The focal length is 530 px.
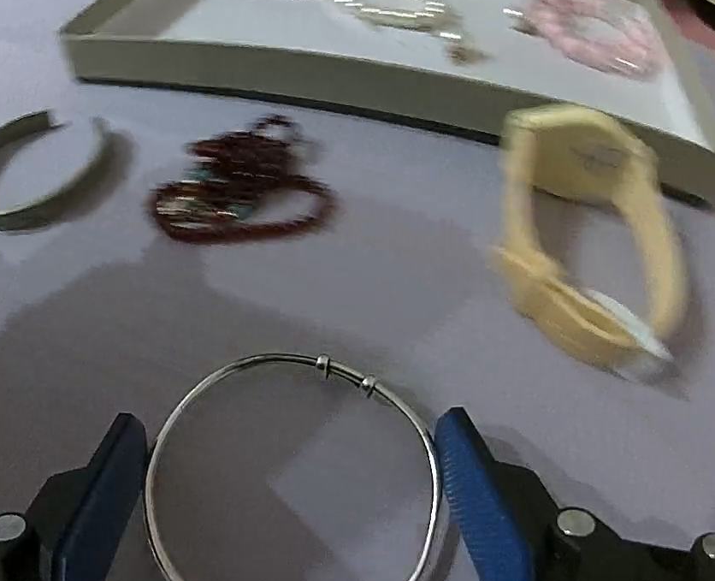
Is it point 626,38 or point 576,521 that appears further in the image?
point 626,38

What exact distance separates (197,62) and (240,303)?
0.362 feet

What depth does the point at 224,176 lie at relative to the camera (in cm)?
17.1

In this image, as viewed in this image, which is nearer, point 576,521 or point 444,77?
point 576,521

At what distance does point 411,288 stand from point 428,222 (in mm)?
27

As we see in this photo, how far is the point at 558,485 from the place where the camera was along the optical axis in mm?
122

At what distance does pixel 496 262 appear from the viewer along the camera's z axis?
163 millimetres

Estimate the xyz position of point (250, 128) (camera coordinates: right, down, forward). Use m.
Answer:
(-0.038, -0.059, 0.184)

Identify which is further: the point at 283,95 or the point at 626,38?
the point at 626,38

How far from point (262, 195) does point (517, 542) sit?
136mm

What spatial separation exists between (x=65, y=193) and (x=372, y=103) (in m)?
0.12

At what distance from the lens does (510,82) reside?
223mm

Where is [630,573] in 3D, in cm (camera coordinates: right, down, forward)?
(4.0, 3.9, 6.0)

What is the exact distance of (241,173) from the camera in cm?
17.2

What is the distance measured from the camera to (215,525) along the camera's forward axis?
0.371 ft

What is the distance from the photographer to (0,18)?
0.905ft

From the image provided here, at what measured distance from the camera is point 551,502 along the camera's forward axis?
0.257 feet
